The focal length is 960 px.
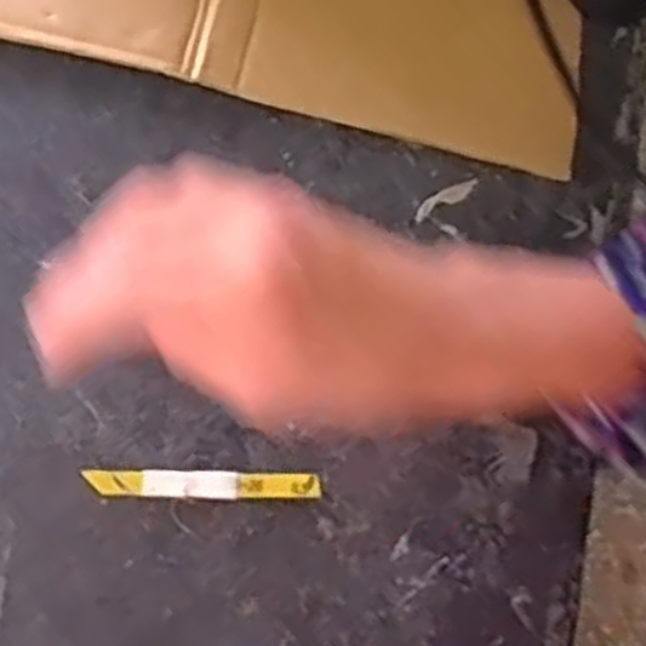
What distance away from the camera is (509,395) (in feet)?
1.069

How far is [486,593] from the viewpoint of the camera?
1.391ft

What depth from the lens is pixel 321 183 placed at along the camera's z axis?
17.49 inches

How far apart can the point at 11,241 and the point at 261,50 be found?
0.496 feet

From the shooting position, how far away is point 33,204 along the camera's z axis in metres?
0.417

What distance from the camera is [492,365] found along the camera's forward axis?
12.72 inches

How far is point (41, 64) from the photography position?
1.417 feet

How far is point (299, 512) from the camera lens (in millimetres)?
410

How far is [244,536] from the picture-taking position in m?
0.403

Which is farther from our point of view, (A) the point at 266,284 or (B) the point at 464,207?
(B) the point at 464,207

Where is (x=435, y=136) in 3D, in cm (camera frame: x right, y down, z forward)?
(5.4, -9.3, 47.8)

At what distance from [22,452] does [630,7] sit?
0.377m

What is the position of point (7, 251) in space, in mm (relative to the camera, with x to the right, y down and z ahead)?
(-141, -31, 412)

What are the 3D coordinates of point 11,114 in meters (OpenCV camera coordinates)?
(-0.145, -0.097, 0.423)

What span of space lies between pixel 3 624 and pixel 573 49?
1.244 feet

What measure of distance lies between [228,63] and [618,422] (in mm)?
232

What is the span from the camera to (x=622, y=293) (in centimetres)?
34.5

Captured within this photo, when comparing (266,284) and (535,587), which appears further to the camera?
(535,587)

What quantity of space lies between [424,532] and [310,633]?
0.063 metres
